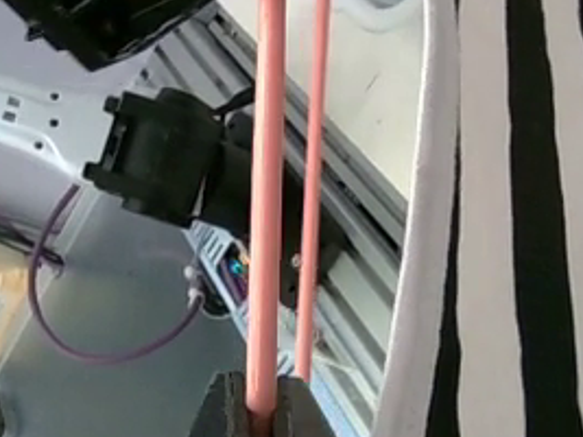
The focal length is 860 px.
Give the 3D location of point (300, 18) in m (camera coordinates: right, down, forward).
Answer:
(0.007, -0.160, 0.700)

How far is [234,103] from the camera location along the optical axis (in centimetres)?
73.0

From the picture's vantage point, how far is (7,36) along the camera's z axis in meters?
0.838

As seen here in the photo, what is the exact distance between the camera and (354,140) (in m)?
0.624

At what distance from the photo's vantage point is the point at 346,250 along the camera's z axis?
59.8 cm

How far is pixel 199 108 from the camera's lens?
1.949ft

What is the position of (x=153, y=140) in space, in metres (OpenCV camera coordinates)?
(-0.092, -0.051, 0.575)

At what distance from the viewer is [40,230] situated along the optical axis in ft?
3.126

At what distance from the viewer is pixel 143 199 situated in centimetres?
57.9

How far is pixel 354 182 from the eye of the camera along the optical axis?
61.1 cm

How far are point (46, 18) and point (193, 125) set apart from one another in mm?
323

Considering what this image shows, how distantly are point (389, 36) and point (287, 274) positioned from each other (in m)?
0.187

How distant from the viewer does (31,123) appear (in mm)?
566

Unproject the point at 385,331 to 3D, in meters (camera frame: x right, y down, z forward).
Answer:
(0.060, 0.072, 0.546)

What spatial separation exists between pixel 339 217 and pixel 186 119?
0.128m
